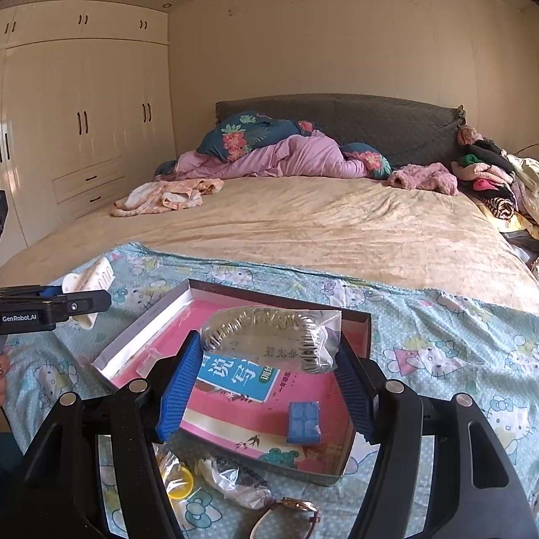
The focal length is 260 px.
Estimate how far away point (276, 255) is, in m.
0.566
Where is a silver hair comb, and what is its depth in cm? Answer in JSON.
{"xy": [268, 336], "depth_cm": 10.5}
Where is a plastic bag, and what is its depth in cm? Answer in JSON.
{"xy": [235, 477], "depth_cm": 16.6}
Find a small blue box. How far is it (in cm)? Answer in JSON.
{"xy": [303, 422], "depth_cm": 20.7}
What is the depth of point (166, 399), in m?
0.067
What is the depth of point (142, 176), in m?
2.348
